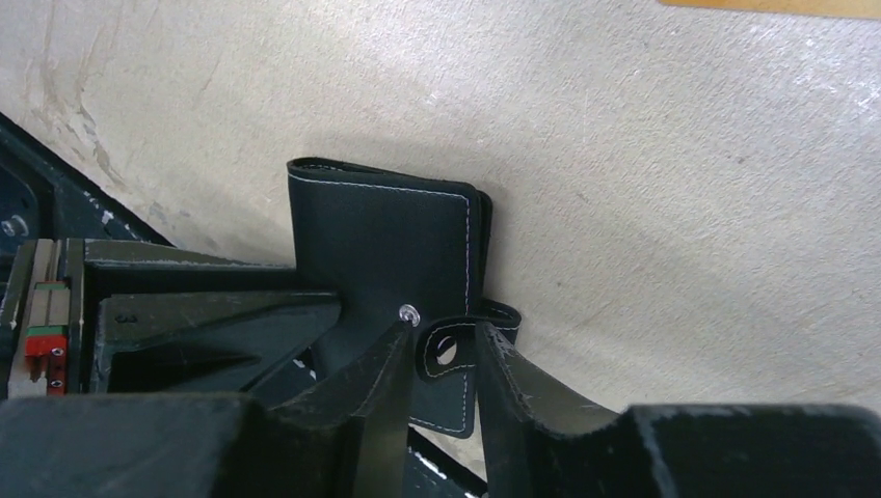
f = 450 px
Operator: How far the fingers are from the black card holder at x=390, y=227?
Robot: 40 mm.
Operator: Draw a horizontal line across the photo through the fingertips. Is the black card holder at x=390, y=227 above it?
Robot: Yes.
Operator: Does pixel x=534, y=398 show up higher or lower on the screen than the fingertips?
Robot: Lower.
